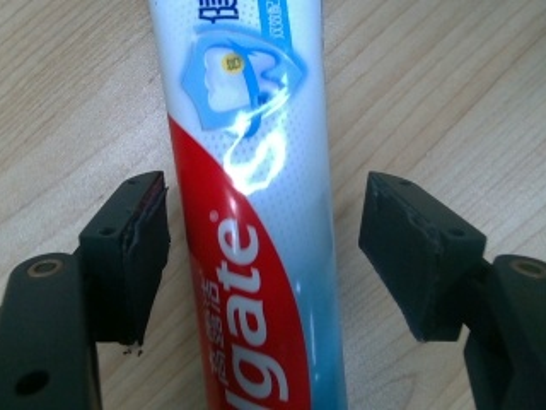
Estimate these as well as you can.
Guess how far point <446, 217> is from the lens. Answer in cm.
Roughly 7.9 centimetres
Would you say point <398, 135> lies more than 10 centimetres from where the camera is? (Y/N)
Y
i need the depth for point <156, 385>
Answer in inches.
Roughly 4.6 inches
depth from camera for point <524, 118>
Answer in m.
Roughly 0.129 metres
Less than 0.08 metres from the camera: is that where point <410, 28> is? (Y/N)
N
